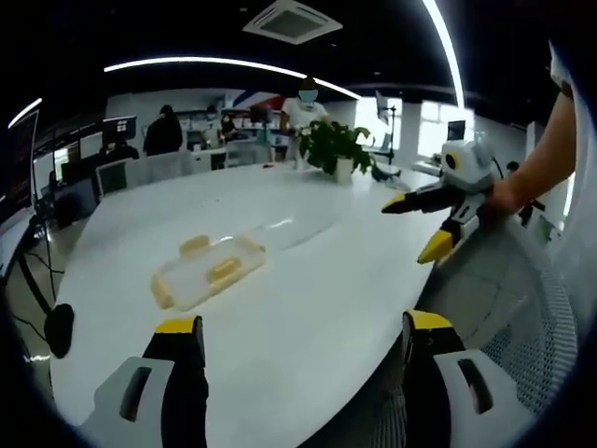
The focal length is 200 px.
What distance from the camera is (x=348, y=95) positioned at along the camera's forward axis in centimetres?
528.1

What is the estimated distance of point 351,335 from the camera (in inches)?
7.85

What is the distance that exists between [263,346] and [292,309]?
0.07 metres

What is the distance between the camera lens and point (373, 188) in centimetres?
84.7

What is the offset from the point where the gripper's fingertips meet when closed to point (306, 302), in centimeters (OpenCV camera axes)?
(0.7, 5.2, 12.3)

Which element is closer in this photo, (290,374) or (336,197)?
(290,374)

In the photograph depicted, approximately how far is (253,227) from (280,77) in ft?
18.33

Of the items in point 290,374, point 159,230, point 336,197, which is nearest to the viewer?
point 290,374

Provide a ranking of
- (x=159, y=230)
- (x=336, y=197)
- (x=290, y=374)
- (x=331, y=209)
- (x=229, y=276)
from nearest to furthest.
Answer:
1. (x=290, y=374)
2. (x=229, y=276)
3. (x=159, y=230)
4. (x=331, y=209)
5. (x=336, y=197)

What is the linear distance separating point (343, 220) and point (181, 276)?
15.26 inches

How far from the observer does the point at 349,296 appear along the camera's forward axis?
0.26 m

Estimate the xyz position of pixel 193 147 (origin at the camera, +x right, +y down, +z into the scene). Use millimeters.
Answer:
(-2564, -1814, 3869)

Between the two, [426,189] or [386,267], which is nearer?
[426,189]

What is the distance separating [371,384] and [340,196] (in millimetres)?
617

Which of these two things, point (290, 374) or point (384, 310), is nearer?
point (290, 374)

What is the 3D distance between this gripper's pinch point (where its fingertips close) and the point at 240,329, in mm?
124

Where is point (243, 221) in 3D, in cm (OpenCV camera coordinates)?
(-14.2, -0.7, 46.0)

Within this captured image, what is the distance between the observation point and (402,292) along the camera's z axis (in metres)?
0.26

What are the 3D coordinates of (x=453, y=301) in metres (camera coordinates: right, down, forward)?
(0.241, 0.122, 0.232)

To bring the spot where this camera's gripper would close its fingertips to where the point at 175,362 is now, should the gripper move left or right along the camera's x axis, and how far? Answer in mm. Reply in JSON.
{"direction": "left", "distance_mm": 48}

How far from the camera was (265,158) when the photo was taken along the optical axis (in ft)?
8.56

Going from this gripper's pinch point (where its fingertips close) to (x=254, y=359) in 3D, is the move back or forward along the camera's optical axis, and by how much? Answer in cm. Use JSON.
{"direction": "forward", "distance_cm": 4.1}

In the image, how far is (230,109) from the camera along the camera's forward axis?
424.2cm

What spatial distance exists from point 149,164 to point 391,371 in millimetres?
1281

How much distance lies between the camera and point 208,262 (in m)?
0.30

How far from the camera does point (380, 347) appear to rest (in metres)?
0.18

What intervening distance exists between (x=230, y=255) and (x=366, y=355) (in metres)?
0.26
